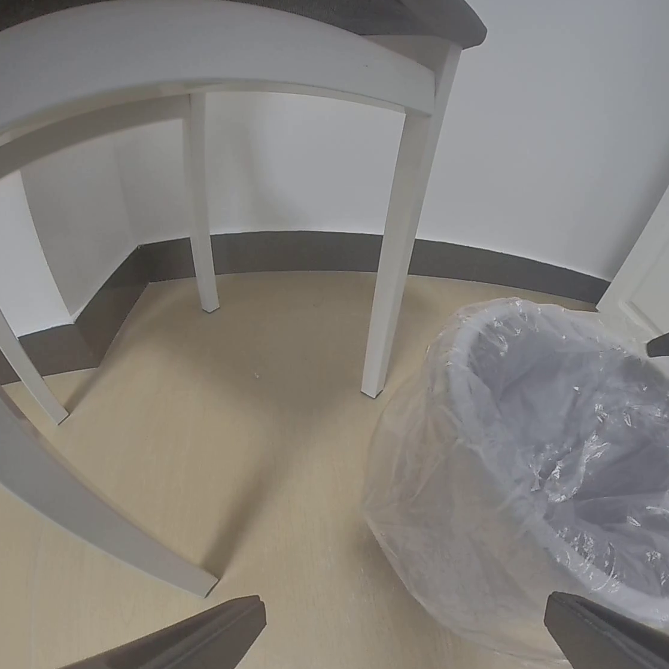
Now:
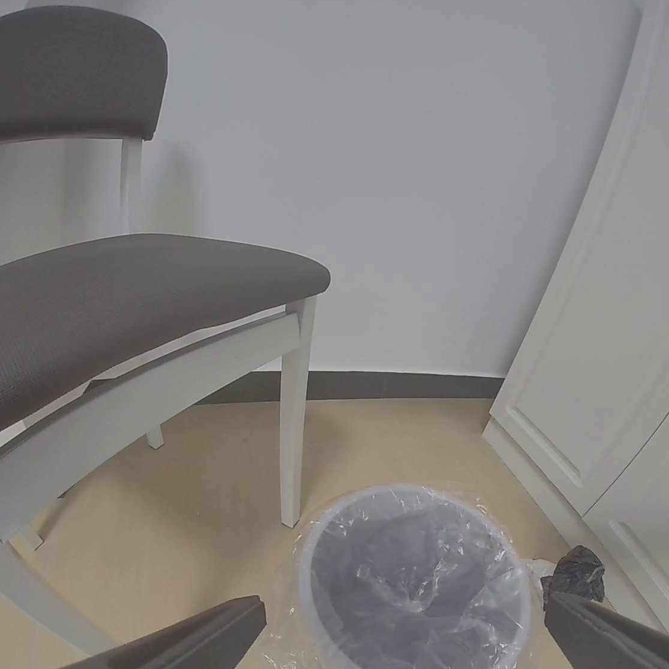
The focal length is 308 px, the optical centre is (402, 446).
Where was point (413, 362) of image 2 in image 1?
[512, 241]
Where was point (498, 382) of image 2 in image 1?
[604, 283]
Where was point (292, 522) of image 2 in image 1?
[375, 392]
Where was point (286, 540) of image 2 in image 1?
[366, 412]
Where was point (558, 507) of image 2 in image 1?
out of view
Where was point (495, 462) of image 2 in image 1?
hidden
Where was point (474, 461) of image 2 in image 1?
hidden
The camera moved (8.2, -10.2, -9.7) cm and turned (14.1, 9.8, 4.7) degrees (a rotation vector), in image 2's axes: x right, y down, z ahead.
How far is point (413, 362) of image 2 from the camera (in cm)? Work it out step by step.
In image 1: (512, 241)
Lens distortion: too large to triangulate
Depth ~ 92.0 cm
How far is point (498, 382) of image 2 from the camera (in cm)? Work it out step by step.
In image 1: (604, 283)
Lens distortion: too large to triangulate
Depth ~ 111.4 cm
